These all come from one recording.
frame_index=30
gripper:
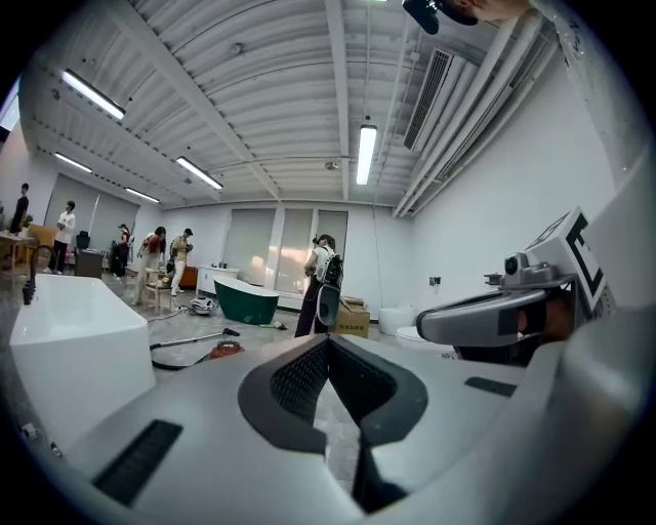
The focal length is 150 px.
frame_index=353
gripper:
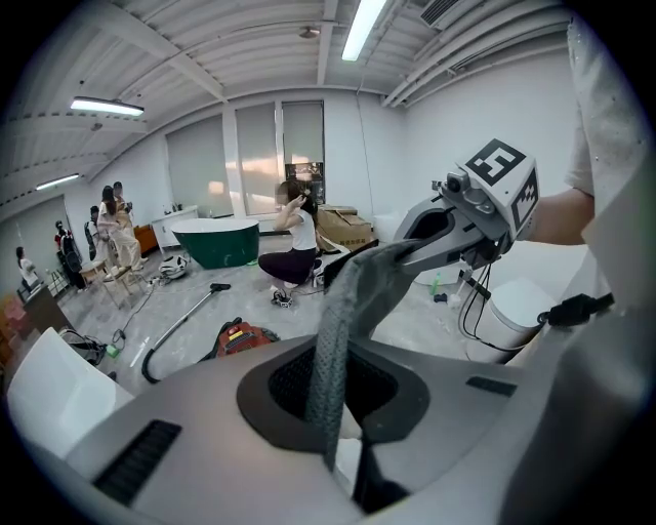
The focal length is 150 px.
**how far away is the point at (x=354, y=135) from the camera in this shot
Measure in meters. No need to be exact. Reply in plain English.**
That's 2.4 meters.

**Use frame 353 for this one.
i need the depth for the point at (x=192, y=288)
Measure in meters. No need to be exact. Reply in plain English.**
It's about 1.5 meters away.

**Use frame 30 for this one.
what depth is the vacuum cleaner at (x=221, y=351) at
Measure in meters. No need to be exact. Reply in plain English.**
That's 0.8 meters.

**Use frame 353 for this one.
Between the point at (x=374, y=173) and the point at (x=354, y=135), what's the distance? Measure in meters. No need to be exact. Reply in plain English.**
Around 0.8 meters.

